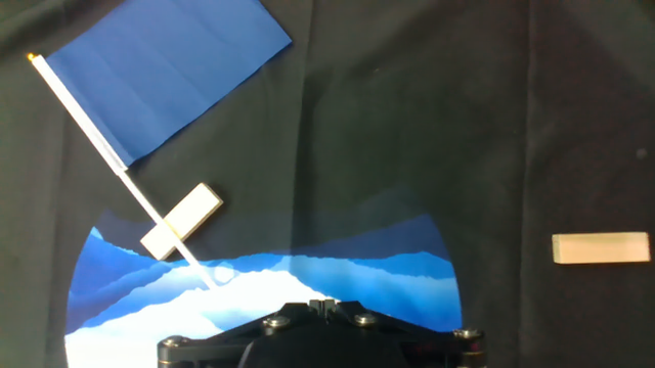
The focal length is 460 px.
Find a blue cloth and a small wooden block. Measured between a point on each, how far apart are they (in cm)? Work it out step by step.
Blue cloth: at (169, 52), depth ≈ 44.2 cm
Small wooden block: at (612, 246), depth ≈ 40.3 cm
Gap in the image plane ≈ 43.7 cm
Depth gap = 44.2 − 40.3 = 3.9 cm
Distance = √(gap in the image plane² + depth gap²) = √(43.7² + 3.9²) = 43.9 cm
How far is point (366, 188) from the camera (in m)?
0.42
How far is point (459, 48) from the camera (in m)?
0.43
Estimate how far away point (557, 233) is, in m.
0.41
